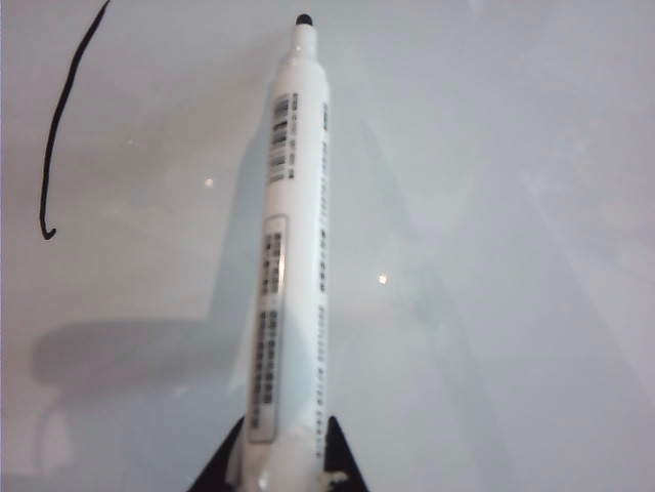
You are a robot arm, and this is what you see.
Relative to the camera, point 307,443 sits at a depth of 8.9 cm.
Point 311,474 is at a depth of 8.1 cm.
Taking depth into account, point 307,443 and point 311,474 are 0.8 cm apart.
